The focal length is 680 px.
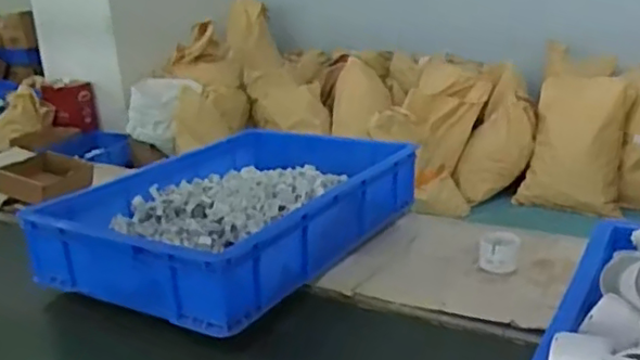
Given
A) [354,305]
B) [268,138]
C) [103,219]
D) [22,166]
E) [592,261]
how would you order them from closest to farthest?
1. [592,261]
2. [354,305]
3. [103,219]
4. [268,138]
5. [22,166]

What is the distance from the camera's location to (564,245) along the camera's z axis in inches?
42.84

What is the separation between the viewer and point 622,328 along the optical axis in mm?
625

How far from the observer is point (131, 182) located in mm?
1203

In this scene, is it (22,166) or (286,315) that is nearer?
(286,315)

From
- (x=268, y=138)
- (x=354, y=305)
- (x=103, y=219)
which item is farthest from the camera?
(x=268, y=138)

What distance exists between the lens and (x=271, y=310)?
955 mm

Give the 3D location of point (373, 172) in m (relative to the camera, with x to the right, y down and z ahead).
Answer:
(0.092, -0.012, 1.169)

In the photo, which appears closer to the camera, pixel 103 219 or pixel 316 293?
pixel 316 293

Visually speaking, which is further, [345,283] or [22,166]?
[22,166]

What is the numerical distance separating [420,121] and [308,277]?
6.605 ft

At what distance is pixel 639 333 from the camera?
0.611 metres

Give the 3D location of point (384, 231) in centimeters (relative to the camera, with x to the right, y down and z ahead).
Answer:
(11.6, 9.2, 121.9)

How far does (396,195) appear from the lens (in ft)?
4.054

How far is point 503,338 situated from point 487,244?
0.193 meters

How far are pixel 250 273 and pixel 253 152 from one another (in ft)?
1.736

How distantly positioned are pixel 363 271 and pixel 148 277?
328mm

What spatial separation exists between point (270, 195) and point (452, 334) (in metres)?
0.386

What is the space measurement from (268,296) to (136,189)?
0.388m

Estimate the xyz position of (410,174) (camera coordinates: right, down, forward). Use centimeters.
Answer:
(16.8, -1.1, 126.4)

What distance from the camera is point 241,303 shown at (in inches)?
34.67

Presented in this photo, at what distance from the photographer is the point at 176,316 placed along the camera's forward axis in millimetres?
916

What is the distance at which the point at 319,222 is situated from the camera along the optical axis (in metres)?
1.032
